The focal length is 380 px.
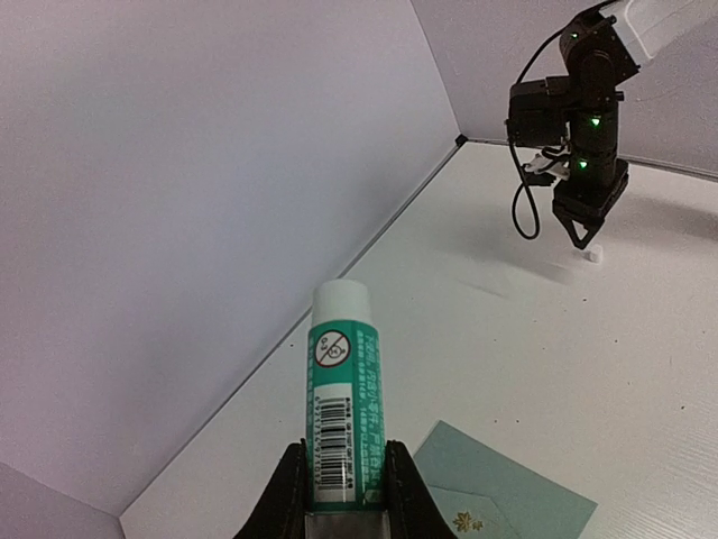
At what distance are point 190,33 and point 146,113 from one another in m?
0.13

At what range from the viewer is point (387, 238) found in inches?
29.08

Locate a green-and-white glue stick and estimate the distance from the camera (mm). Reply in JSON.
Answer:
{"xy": [346, 382], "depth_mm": 87}

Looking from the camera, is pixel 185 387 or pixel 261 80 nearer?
pixel 261 80

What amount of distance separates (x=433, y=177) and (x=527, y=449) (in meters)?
0.62

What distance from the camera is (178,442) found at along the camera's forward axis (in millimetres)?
592

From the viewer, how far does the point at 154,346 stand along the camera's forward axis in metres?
0.53

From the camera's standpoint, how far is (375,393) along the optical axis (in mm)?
88

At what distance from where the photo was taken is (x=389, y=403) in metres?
0.49

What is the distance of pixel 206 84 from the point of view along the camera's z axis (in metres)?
0.48

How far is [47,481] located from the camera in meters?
0.43

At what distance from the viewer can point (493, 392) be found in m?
0.43

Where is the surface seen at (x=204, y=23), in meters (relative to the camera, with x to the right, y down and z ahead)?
(-0.209, -0.349, 0.453)

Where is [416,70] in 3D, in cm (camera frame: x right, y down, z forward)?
(14.7, -41.8, 74.7)

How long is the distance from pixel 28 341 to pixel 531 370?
0.68m

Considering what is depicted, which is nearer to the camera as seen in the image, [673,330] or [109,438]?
[673,330]

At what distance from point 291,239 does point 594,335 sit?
19.43 inches

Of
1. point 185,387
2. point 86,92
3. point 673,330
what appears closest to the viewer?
point 673,330
